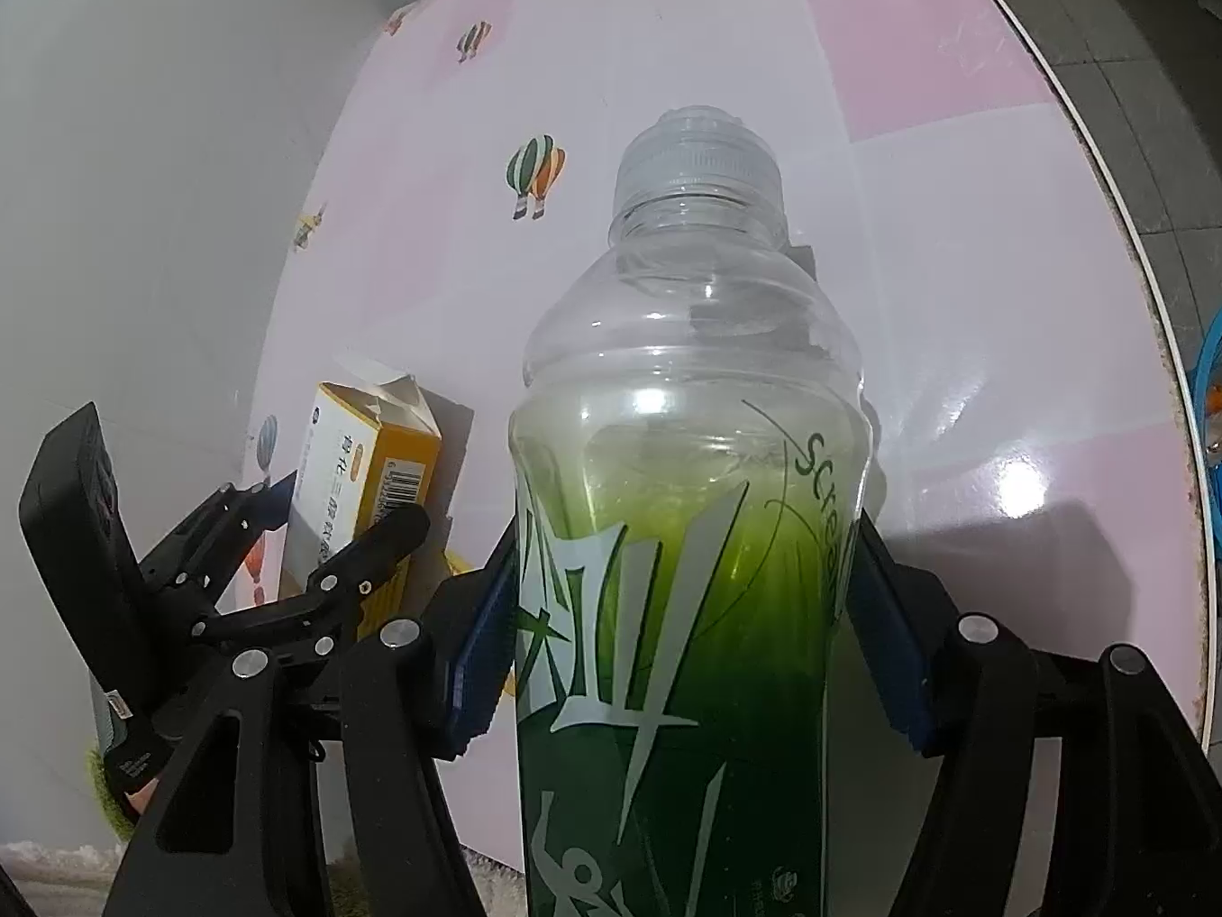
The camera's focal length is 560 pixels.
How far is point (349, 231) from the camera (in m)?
0.349
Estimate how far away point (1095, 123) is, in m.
0.528
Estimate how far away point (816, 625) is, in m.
0.084
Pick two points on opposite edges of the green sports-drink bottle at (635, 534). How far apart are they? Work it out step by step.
True size: about 5.9 cm
Opposite edges: (518, 534), (852, 534)
Size in the image = 852 - 518 = 334 px
